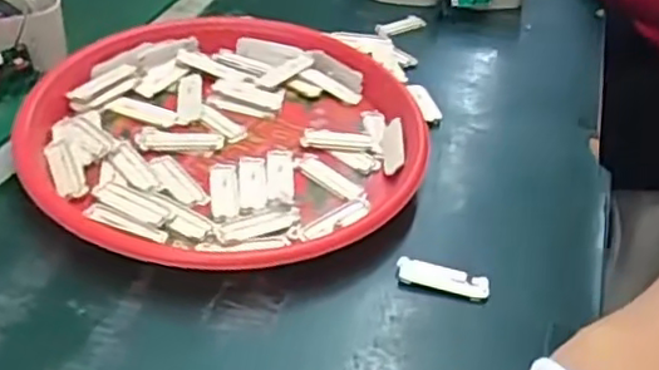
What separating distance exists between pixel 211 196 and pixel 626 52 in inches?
23.20

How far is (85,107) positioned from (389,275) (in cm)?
26.9

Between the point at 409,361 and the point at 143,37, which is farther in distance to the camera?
the point at 143,37

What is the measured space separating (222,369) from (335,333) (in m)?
0.070

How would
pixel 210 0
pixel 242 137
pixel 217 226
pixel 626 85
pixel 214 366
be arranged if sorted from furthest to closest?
pixel 626 85
pixel 210 0
pixel 242 137
pixel 217 226
pixel 214 366

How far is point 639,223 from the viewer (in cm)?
99.2

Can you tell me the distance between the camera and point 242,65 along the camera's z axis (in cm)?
64.4

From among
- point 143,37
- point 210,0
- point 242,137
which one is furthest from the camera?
point 210,0

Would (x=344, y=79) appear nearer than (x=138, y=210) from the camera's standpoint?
No

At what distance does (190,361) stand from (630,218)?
2.408ft

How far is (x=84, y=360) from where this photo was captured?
0.430m

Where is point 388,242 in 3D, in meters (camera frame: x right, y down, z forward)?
(0.041, 0.038, 0.513)

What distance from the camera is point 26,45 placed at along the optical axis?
0.617 m

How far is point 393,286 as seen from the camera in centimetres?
48.7

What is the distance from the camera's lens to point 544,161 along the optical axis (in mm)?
606

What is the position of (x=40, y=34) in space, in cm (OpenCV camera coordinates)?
(-24.0, -12.7, 62.5)

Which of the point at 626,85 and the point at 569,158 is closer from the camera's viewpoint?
the point at 569,158

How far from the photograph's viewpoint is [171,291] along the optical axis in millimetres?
469

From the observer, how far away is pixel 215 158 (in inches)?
21.84

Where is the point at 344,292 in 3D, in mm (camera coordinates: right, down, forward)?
(10, 68, 485)

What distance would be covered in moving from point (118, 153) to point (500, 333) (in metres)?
0.290

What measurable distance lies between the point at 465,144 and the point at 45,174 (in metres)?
0.318

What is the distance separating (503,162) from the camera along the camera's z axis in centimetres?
60.5
